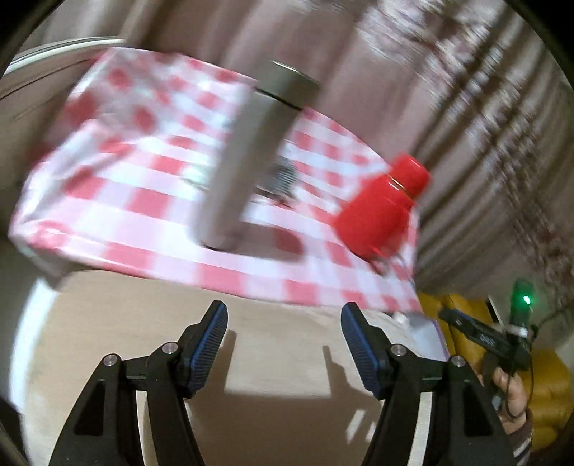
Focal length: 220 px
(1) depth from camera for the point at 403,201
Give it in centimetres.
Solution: Approx. 36.7 cm.
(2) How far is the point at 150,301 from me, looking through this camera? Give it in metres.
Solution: Approx. 0.183 m.
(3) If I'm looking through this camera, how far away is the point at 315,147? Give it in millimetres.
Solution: Approx. 673 mm.
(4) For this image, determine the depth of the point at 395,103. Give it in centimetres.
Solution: Approx. 56.9 cm.
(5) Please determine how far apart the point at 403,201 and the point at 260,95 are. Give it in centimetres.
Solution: Approx. 32.9 cm.
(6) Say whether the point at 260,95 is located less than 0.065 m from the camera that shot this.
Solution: No.
